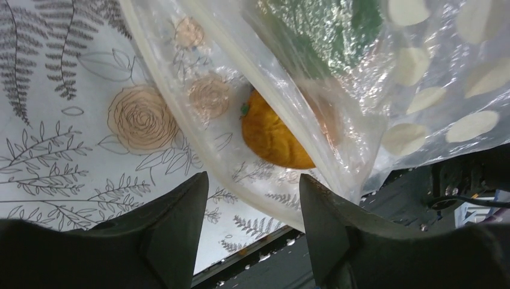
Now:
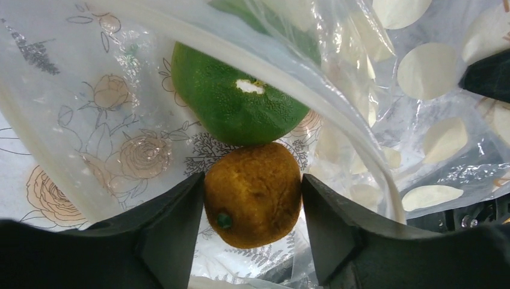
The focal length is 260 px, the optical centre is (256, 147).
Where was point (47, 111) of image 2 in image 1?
[135, 42]
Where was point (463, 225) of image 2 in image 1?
[446, 193]
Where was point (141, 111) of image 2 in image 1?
[212, 55]
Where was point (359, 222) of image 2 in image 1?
on the gripper
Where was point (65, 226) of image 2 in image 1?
[136, 154]
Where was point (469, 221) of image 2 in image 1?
[451, 189]
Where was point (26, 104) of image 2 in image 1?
[118, 33]
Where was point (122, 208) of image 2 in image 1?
[186, 143]
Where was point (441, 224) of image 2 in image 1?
[428, 191]
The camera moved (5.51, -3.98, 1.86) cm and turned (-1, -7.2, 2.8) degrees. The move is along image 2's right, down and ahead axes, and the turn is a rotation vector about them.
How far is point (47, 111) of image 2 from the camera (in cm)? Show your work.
Match in image 1: (135, 42)
Lens distortion: small
Without the rotation = (135, 42) rotated by (1, 7.2, -2.8) degrees = (167, 47)
Disparity in x = 167 - 47 = 120 px
Pixels from centre = 167 - 256 = -89 px
Depth = (focal length · move right - pixels from centre · move ahead) / disparity = (260 · 5.51 - (-89) · 1.86) / 120 = (1432.6 - (-165.54)) / 120 = 1598.14 / 120 = 13.3 cm
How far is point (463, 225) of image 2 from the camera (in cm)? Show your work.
Match in image 1: (446, 193)
Lens distortion: small
Without the rotation = (446, 193) rotated by (1, 7.2, -2.8) degrees = (503, 182)
Disparity in y = 182 - 225 = -43 px
Pixels from centre = 182 - 147 = 35 px
Depth = (focal length · move down - pixels from centre · move ahead) / disparity = (260 · (-3.98) - 35 · 1.86) / (-43) = (-1034.8 - 65.1) / (-43) = -1099.9 / (-43) = 25.6 cm
